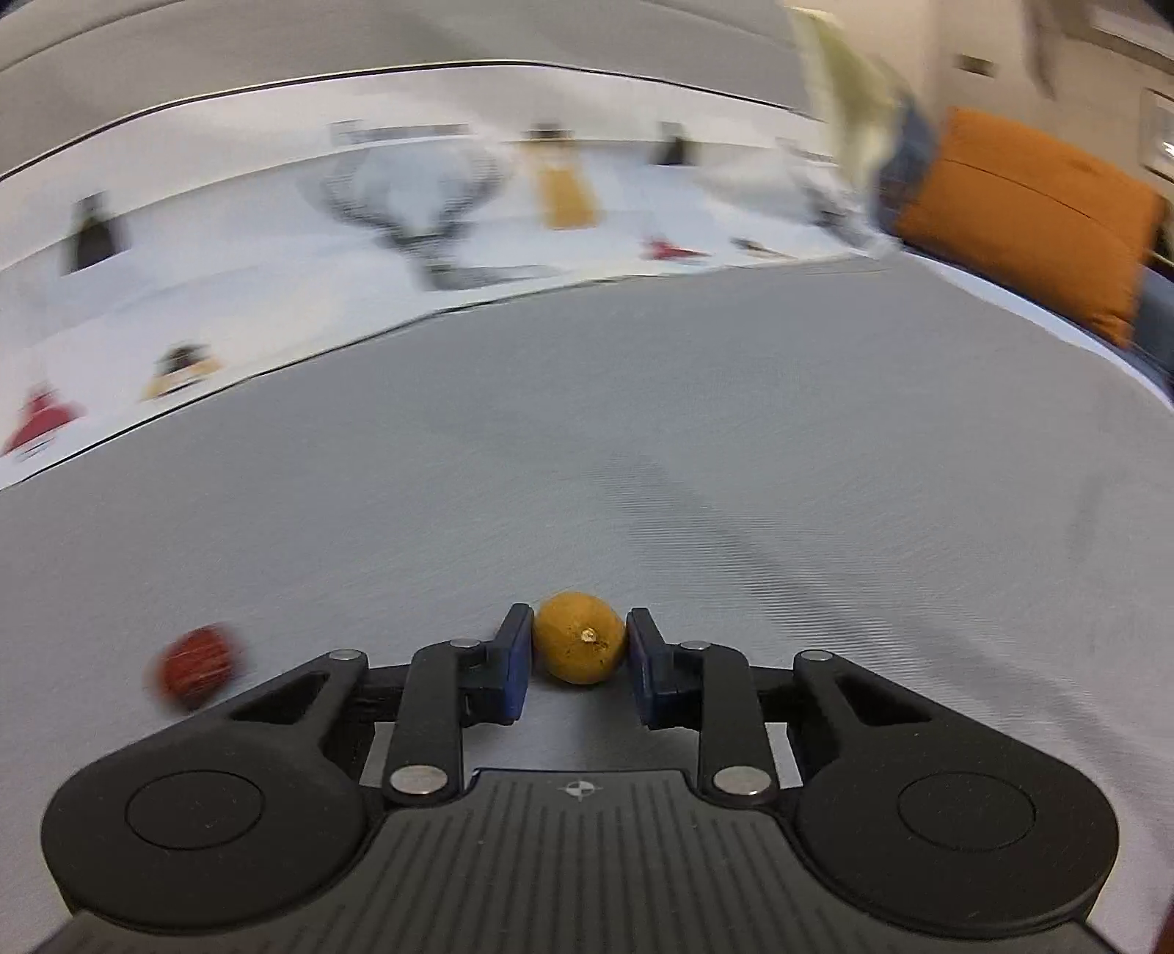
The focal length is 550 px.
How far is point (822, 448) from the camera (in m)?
0.245
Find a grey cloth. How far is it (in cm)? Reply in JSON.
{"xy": [862, 461], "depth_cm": 23.7}
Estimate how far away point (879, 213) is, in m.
0.819
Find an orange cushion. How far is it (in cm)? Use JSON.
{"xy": [1012, 203], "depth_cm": 66.2}
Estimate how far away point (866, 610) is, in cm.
16.4
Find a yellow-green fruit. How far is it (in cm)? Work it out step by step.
Pixel: (580, 634)
Edges: (536, 617), (620, 659)
Size in pixels = sqrt((620 - 536)^2 + (659 - 617)^2) = 94 px
True size ≈ 2.2 cm
Depth = focal length * true size / size in pixels = 550 * 2.2 / 94 = 12.9 cm
